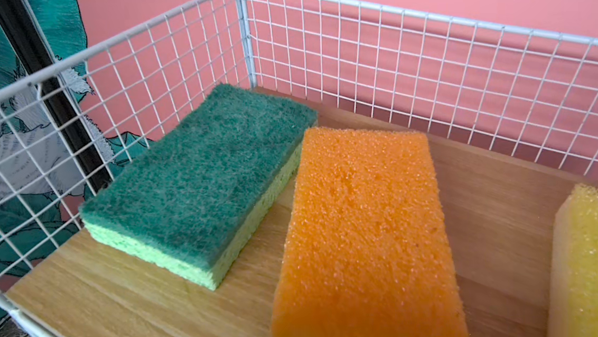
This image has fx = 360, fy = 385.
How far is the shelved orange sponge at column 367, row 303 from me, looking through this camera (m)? around 0.126 m
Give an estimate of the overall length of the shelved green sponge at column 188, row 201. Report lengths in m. around 0.110 m
